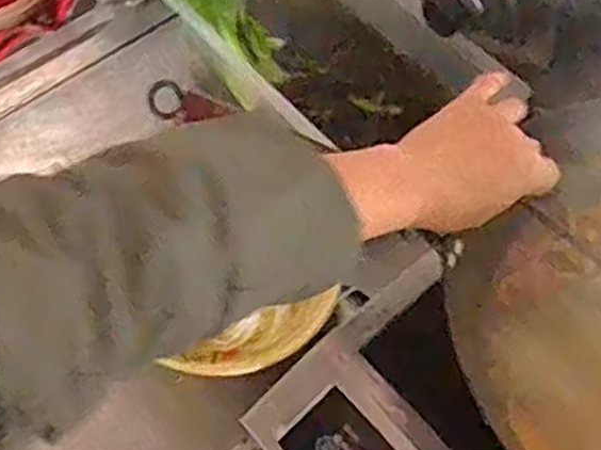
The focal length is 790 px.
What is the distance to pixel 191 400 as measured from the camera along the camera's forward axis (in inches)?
27.42

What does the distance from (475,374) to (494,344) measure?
26mm

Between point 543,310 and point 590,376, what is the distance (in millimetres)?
55

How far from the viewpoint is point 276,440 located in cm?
60.1

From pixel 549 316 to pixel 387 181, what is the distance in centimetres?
21.7

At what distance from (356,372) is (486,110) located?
8.29 inches

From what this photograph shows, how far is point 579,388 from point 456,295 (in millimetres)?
104

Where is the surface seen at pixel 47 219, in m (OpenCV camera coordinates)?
(-0.105, -0.002, 0.324)

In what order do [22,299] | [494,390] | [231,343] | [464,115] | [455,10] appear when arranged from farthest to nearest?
[455,10]
[231,343]
[494,390]
[464,115]
[22,299]

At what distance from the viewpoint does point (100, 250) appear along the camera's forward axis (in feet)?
1.085

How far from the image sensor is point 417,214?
479mm

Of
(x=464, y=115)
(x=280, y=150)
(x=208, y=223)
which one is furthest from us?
(x=464, y=115)

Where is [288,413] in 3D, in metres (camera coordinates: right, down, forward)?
(-0.010, 0.138, 0.602)

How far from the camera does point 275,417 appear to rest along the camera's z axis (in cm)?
60.3

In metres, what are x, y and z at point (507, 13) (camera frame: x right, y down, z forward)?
(0.190, -0.195, 0.737)

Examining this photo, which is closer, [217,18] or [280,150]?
[280,150]

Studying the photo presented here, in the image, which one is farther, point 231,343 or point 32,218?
point 231,343

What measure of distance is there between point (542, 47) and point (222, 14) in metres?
0.308

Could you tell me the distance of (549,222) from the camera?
670 mm

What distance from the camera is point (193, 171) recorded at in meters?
0.379

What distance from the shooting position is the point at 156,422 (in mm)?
690

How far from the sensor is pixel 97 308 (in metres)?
0.323

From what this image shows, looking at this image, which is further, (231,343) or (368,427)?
(231,343)
